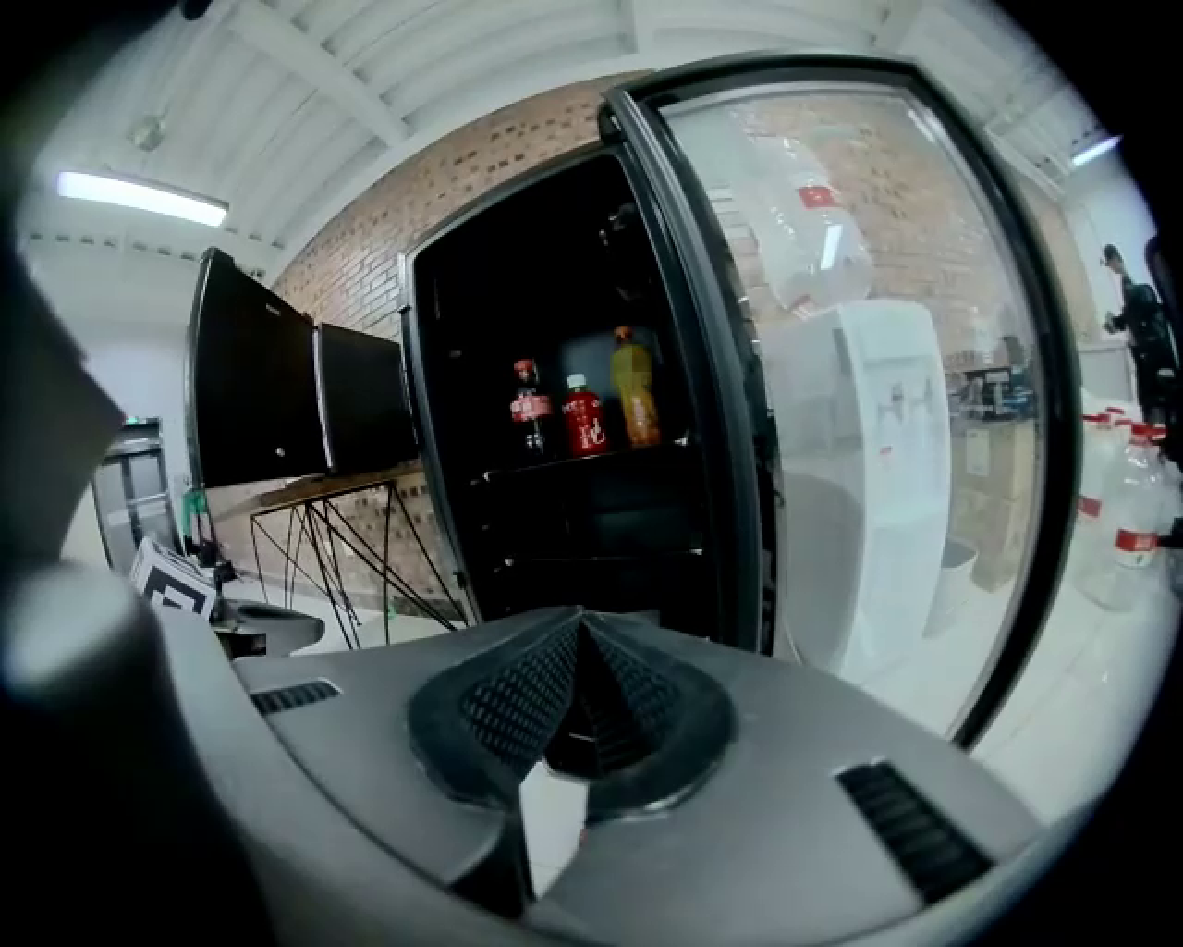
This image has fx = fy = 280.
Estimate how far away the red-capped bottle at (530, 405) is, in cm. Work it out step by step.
Real size ≈ 15.6 cm
Edges: (529, 359), (533, 460)
Apparent size = √((533 - 529)² + (460 - 359)²) = 101 px
Depth = focal length · real size / apparent size = 280 · 15.6 / 101 = 43.2 cm
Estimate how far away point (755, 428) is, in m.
0.18
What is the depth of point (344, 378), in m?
0.67
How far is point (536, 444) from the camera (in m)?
0.41
